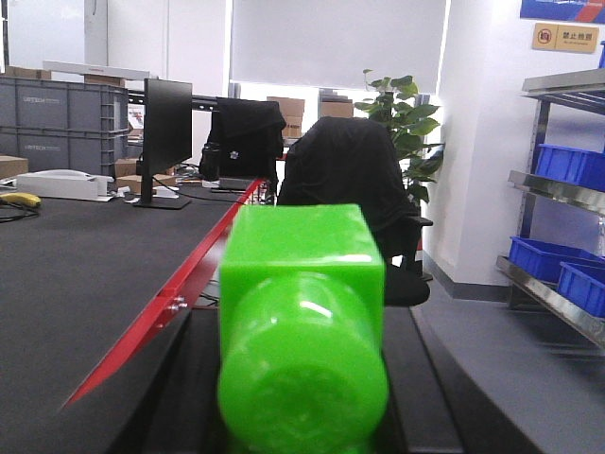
Please estimate how far the conveyor at (76, 274) lies from the backpack at (246, 132). Round it. -> 5ft
What is the distance between the spot at pixel (568, 174) and the monitor at (167, 123), measured point to point? Round it. -> 6ft
Could you work out the distance between the spot at pixel (573, 16) and the spot at pixel (30, 392)? Round it. -> 10ft
Roughly how far is the spot at pixel (478, 200) from the spot at pixel (471, 146) in the actual scene? Round it. -> 1ft
what is distance of the backpack at (246, 132) to the camera
Round it. -> 8ft
